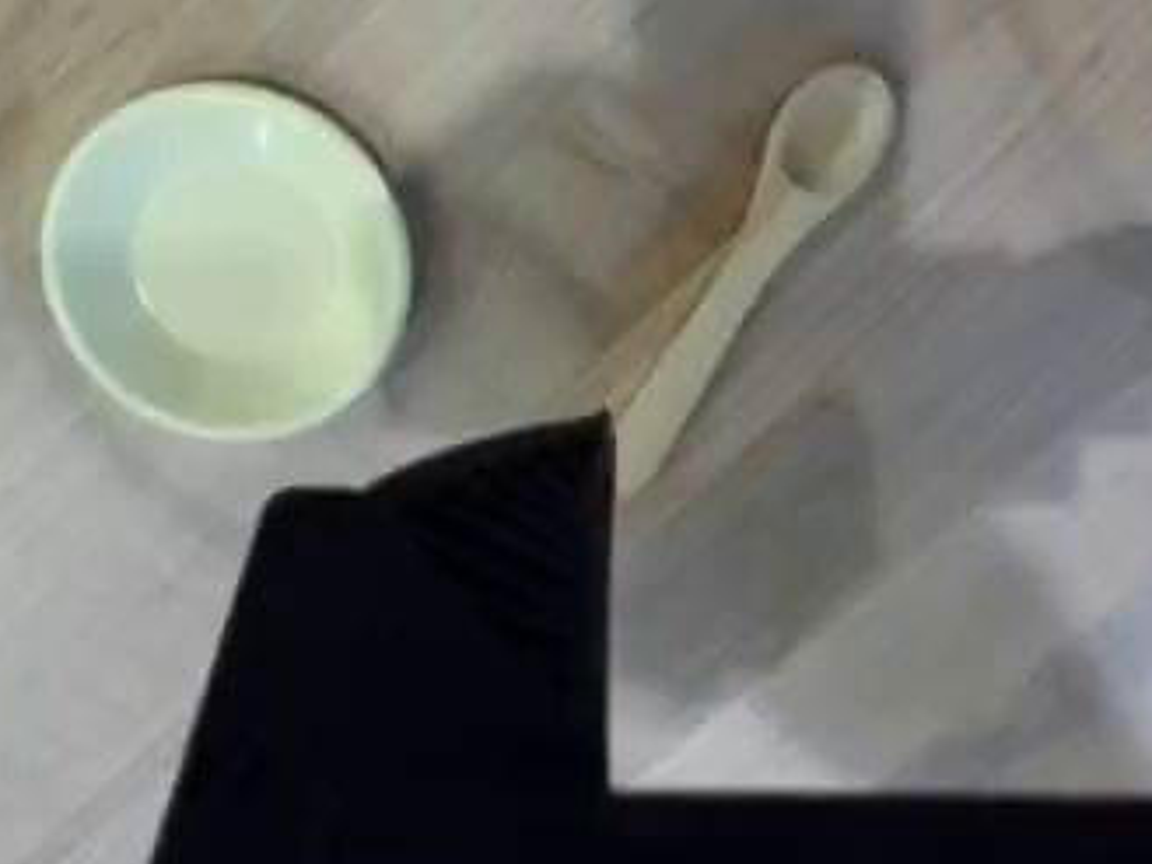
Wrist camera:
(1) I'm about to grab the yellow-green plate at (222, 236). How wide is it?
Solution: 80 mm
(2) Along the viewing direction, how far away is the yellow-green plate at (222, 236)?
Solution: 285 mm
